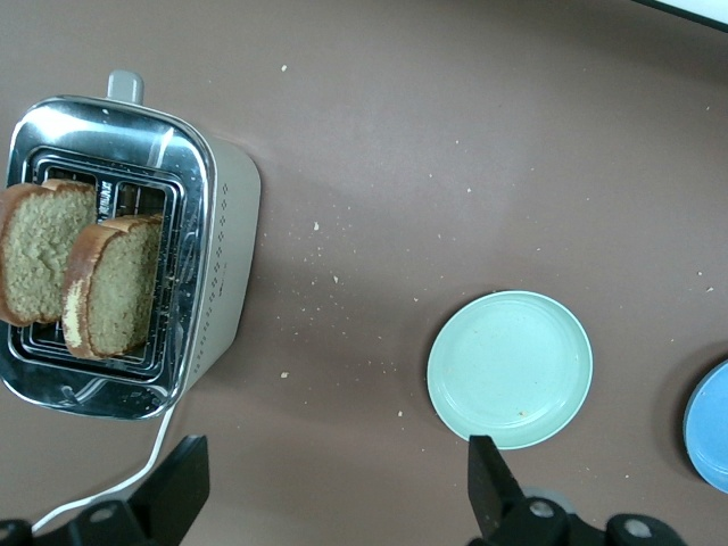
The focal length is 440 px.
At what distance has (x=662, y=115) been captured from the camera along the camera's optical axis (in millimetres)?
501

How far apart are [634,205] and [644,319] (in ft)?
0.462

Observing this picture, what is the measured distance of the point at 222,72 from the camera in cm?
48.3

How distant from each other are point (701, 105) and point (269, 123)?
493 millimetres

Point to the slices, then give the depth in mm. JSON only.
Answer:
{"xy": [81, 278], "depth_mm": 287}

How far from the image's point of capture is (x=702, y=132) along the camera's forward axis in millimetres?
505

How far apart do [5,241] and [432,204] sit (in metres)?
0.390

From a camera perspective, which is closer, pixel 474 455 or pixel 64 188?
pixel 474 455

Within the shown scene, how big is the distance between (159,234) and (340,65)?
27.7 centimetres

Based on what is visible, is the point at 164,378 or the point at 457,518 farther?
the point at 457,518

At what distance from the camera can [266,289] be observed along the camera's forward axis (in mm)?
522

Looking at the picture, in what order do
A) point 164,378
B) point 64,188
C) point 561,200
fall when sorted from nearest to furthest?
point 64,188, point 164,378, point 561,200

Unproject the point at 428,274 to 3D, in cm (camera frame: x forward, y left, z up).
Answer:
(52.4, -7.2, 0.4)

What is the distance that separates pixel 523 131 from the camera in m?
0.500

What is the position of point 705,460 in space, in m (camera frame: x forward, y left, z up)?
(0.559, -0.432, -0.233)

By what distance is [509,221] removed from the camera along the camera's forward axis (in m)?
0.516

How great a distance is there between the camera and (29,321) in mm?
315

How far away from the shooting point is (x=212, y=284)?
36.9cm
